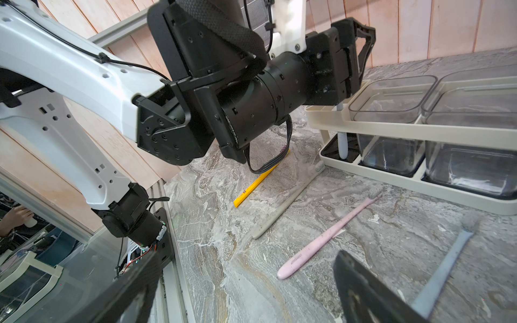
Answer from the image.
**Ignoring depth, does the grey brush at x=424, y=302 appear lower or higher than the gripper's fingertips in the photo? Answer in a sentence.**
In the photo, the grey brush at x=424, y=302 appears lower than the gripper's fingertips.

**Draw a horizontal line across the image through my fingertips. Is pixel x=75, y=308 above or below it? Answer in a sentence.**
In the image, pixel x=75, y=308 is below the fingertips.

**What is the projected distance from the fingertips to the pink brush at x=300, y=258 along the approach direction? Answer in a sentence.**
The approach-axis offset between the TCP and the pink brush at x=300, y=258 is 10.1 cm.

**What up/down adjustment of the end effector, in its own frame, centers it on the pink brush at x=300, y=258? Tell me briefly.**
Move the gripper 13.4 cm down.

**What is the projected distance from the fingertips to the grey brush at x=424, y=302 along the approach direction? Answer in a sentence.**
The approach-axis offset between the TCP and the grey brush at x=424, y=302 is 3.4 cm.

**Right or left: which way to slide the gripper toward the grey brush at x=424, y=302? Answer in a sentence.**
Measured against the claw, the grey brush at x=424, y=302 lies right.

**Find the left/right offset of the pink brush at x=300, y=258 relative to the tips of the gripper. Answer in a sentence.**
I need to move sideways to line up with the pink brush at x=300, y=258, and the move is 7.0 cm to the right.

